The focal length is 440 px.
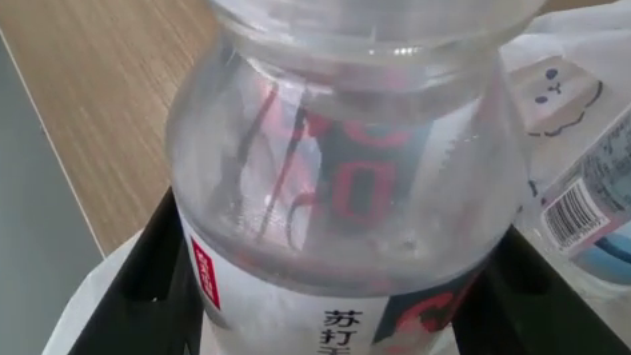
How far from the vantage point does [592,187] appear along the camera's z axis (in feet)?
0.576

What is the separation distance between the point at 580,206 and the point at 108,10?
304 millimetres

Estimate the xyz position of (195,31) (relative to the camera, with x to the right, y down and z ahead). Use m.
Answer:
(-0.081, -0.098, 0.288)

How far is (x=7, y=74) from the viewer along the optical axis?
110.7 centimetres

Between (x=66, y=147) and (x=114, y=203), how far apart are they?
0.050 m

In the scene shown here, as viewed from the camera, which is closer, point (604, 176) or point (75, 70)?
point (604, 176)

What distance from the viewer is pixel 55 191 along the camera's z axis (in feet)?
3.032

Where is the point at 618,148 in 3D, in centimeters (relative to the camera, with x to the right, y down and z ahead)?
(10.7, -1.0, 16.3)

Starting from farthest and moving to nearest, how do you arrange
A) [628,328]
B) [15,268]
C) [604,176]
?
[15,268]
[628,328]
[604,176]

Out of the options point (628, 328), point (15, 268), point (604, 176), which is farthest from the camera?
point (15, 268)

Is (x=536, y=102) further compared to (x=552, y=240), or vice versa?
(x=536, y=102)

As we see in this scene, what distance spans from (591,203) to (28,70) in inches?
12.30

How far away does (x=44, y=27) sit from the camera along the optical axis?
0.933 feet

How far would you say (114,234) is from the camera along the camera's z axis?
20.6cm

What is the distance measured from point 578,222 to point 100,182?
0.223m

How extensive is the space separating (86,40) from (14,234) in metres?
0.792

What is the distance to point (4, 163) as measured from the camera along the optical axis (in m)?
0.966

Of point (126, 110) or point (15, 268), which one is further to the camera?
point (15, 268)

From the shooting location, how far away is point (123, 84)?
0.850 feet

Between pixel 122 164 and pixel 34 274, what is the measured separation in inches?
30.50

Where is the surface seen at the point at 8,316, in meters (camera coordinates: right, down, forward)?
(-0.586, 0.267, 0.772)

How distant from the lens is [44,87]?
10.08 inches

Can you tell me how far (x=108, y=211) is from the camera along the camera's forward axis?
0.212 m
